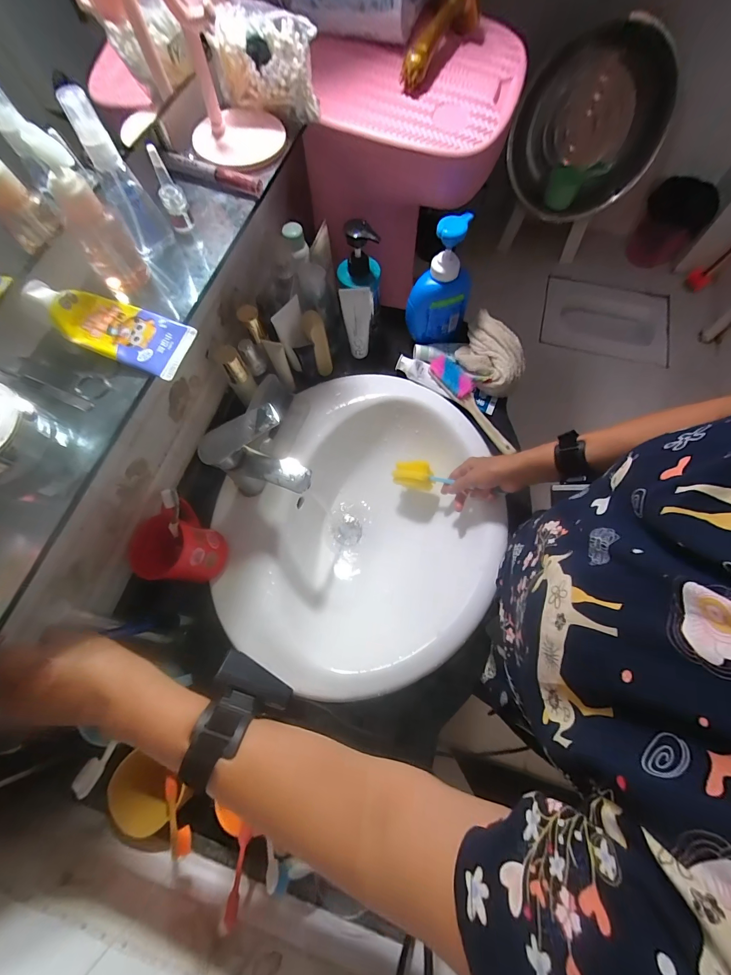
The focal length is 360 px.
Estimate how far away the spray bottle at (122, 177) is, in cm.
29.2
